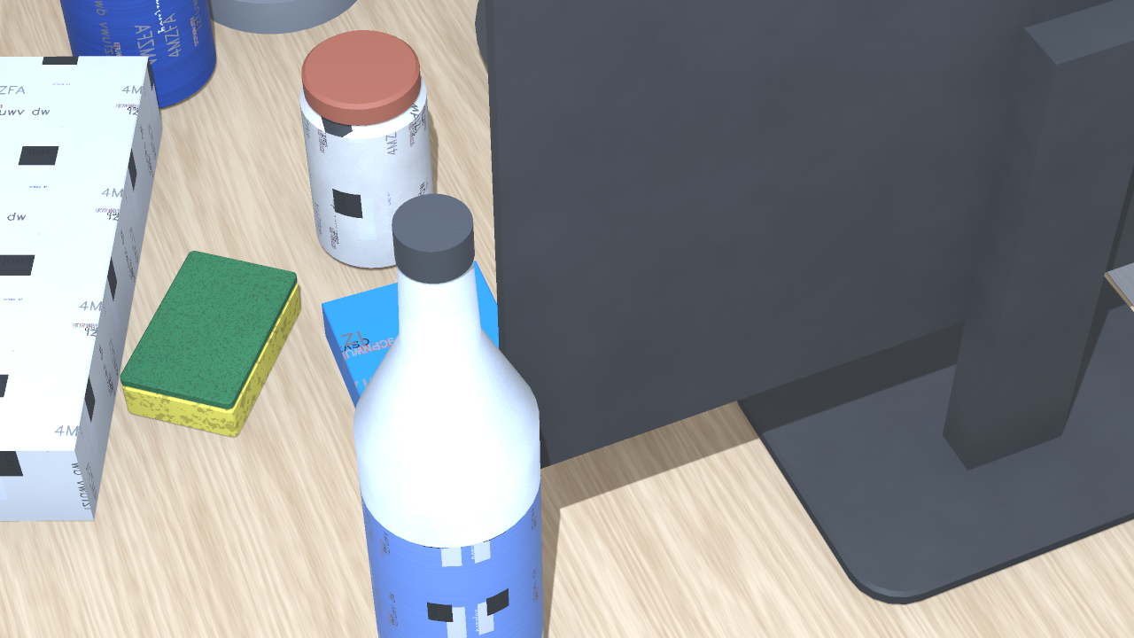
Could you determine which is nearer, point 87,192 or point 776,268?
point 776,268

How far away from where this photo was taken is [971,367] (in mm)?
1049

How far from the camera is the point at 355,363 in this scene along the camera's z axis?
1.114 m

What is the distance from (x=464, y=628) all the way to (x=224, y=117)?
456 mm

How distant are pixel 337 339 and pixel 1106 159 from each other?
1.324 feet

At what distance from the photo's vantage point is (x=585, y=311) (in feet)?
3.009

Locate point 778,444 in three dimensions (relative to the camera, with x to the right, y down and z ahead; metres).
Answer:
(0.107, 0.064, 1.101)

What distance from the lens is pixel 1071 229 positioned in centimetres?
97.7

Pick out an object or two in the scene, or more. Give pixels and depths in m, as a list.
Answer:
- bottle (448, 452): 0.852 m

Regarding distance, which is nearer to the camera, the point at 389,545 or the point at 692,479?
the point at 389,545

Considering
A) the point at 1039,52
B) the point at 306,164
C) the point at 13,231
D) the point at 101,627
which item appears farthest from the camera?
the point at 306,164

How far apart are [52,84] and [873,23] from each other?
537 millimetres

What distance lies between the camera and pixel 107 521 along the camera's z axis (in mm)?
1082

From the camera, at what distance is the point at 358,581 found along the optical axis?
3.469ft

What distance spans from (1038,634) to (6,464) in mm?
502

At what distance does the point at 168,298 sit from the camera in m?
1.143

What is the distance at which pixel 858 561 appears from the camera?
3.453 ft

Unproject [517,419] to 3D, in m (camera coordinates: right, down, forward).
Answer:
(-0.020, 0.040, 0.867)
